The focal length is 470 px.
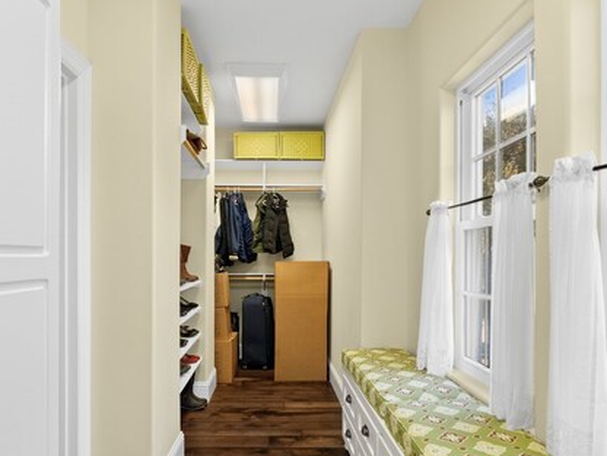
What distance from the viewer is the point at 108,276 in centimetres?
206

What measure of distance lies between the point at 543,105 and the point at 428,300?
3.68 ft

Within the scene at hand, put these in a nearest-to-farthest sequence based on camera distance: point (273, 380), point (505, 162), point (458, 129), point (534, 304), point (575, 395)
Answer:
point (575, 395)
point (534, 304)
point (505, 162)
point (458, 129)
point (273, 380)

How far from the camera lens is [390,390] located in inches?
78.2

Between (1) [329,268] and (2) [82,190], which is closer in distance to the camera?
(2) [82,190]

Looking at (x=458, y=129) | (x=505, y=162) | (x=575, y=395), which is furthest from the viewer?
(x=458, y=129)

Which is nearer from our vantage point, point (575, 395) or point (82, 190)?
point (575, 395)

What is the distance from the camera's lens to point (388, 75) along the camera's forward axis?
305cm

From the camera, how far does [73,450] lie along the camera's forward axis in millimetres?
1922

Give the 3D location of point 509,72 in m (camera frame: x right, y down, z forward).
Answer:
(0.87, -0.65, 2.01)

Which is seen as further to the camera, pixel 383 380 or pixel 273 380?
pixel 273 380

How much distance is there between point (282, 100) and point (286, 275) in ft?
5.16

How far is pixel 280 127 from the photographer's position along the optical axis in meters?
5.09

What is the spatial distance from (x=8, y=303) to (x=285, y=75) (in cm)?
312

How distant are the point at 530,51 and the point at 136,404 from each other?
7.13ft

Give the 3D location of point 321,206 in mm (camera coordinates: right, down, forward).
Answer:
(209, -227, 5315)

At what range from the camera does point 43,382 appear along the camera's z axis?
1037 millimetres

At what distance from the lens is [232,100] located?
4.27 meters

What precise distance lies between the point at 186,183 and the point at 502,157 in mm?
2492

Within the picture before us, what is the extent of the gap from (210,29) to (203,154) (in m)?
0.84

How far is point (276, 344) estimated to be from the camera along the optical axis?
4284 mm

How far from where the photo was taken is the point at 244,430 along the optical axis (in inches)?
119

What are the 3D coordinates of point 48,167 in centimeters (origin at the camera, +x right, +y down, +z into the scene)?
(-59, -14, 110)
